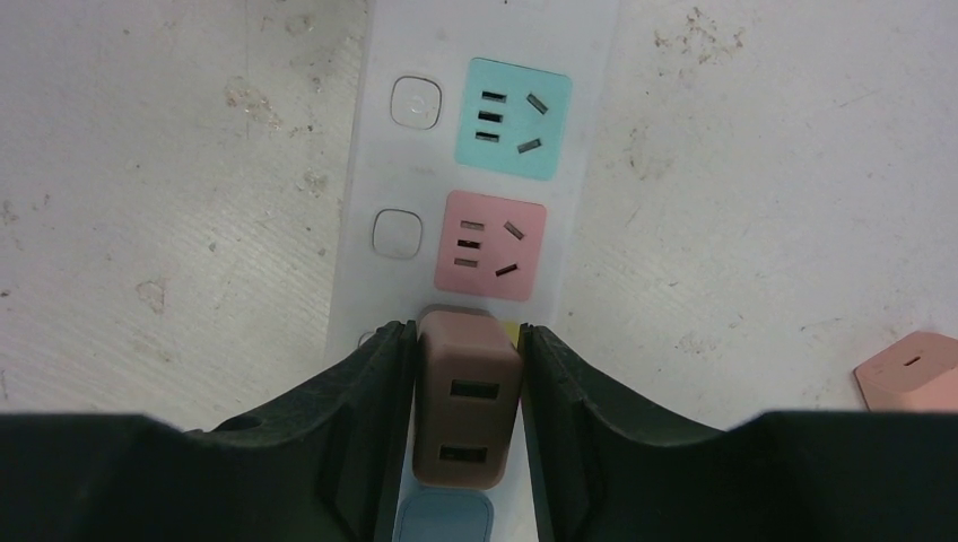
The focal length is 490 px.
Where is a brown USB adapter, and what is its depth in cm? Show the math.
Location: (466, 395)
Opposite edges: (462, 487), (473, 313)
Span in the image = sqrt((473 - 462)^2 + (487 - 313)^2) = 174 px
True span ≈ 4.7 cm
Distance = focal length * true span / span in the image = 490 * 4.7 / 174 = 13.2 cm
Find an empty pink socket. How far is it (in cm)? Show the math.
Location: (490, 245)
Opposite edges: (482, 296), (498, 197)
Span in the image = sqrt((498 - 482)^2 + (296 - 197)^2) = 100 px
True span ≈ 3.4 cm
Distance = focal length * true span / span in the image = 490 * 3.4 / 100 = 16.7 cm
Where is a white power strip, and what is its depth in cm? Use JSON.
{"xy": [367, 169], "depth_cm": 15.7}
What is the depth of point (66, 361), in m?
0.183
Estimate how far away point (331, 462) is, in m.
0.066
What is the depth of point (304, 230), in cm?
18.6
